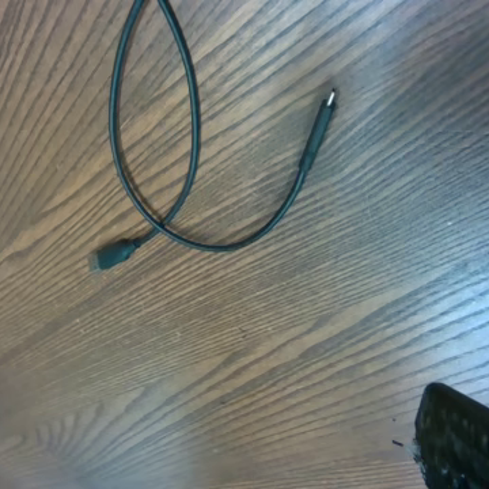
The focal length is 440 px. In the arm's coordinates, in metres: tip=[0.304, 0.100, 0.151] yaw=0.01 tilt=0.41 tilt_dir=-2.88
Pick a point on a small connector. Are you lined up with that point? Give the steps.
Small connector: at (117, 251)
Spot straight below the gripper: (331, 163)
Gap right in the image ≈ -0.137 m
Gap up in the image ≈ -0.085 m
Image right, in the arm's axes = (cos(yaw), sin(yaw)) = (cos(0.01), sin(0.01)) = (1.000, 0.010)
Image up, in the arm's axes = (-sin(yaw), cos(yaw)) = (-0.010, 1.000)
Move = gap right * image right + gap up * image up = -0.137 * (1.000, 0.010) + (-0.085) * (-0.010, 1.000) = (-0.136, -0.086) m
Target = tip + move = (0.304, 0.100) + (-0.136, -0.086) = (0.168, 0.014) m
Distance to move = sqrt((-0.136)^2 + (-0.086)^2) = 0.161 m
Lined up (within 0.02 m)? 0.161 >= 0.02, so no
